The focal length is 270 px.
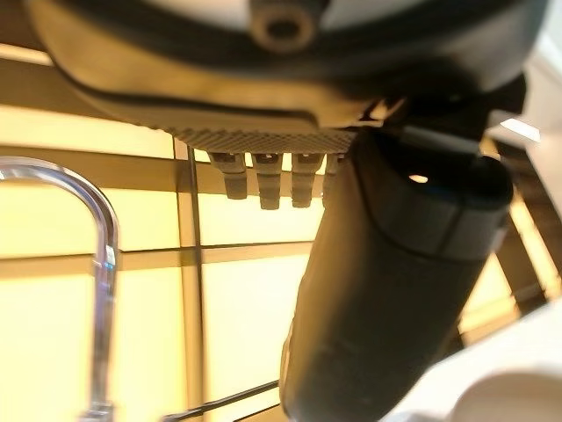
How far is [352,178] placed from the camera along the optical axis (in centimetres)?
6.4

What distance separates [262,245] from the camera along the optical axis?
58.5 cm

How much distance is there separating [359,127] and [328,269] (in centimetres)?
3.7

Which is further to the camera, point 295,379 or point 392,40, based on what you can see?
point 295,379

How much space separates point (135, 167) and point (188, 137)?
1.721ft

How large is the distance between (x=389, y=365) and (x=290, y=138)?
6.8 cm

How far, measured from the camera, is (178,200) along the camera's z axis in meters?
0.55

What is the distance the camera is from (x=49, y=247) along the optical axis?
419 mm

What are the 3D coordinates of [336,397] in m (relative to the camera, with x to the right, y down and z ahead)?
(0.015, 0.057, 0.089)

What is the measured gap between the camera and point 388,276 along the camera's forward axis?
0.06 m

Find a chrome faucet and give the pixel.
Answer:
(101,229)

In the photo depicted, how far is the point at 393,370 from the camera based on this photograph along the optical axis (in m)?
0.08

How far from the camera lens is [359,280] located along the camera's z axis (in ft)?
0.21

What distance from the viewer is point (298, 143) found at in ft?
0.25

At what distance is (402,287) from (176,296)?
19.03 inches

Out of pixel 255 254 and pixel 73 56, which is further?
pixel 255 254

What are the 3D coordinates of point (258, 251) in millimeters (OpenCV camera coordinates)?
(-73, 61, 579)

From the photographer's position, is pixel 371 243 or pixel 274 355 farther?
pixel 274 355
